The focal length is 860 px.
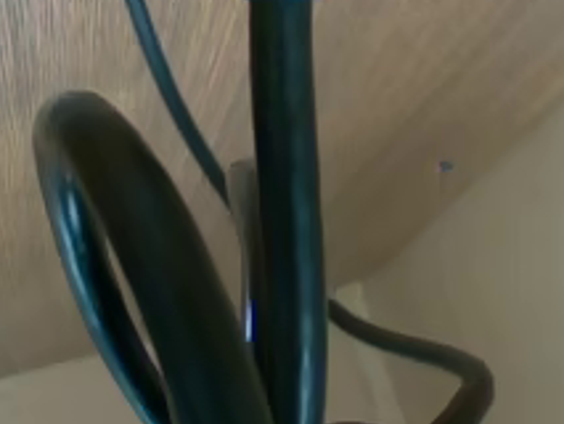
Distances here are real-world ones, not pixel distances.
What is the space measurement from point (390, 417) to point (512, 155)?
38.3 cm

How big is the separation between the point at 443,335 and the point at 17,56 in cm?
57.8

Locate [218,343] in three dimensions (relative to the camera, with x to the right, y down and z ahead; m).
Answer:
(-0.005, 0.010, 0.068)

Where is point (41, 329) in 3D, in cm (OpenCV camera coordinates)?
(-20.3, 9.9, 70.8)

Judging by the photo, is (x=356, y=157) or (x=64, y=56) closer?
(x=64, y=56)

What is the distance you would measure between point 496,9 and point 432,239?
1.278 feet

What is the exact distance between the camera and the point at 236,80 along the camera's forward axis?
396 millimetres

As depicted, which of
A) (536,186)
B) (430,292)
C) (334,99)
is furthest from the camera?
(430,292)

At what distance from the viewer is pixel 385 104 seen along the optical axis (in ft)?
1.57

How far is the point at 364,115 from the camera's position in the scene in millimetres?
486

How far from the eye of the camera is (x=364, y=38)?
15.63 inches

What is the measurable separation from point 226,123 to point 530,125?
0.25 m

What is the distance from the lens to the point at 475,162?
2.094ft

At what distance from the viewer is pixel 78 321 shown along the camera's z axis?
28.32 inches

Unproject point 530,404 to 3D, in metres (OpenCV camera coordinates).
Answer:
(0.198, 0.154, 0.690)

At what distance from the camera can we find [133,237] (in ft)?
0.23

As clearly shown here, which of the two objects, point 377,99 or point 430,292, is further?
point 430,292

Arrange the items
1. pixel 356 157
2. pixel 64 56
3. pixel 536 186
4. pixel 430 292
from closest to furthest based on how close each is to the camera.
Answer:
pixel 64 56 → pixel 356 157 → pixel 536 186 → pixel 430 292

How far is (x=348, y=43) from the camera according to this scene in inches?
15.62

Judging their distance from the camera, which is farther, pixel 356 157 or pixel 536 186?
pixel 536 186

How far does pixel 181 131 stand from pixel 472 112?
0.20m

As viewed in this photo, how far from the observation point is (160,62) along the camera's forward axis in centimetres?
35.0

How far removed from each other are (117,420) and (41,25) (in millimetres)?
623
